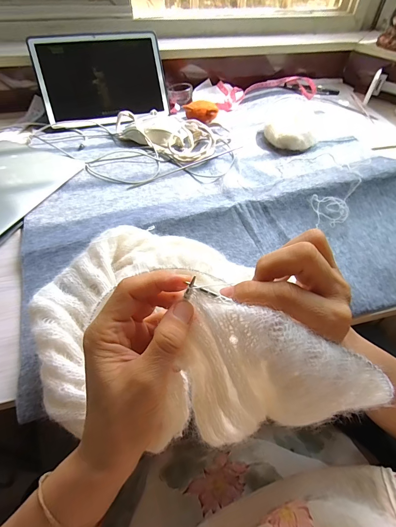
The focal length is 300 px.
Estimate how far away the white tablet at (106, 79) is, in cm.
58.7
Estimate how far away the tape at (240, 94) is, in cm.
69.3
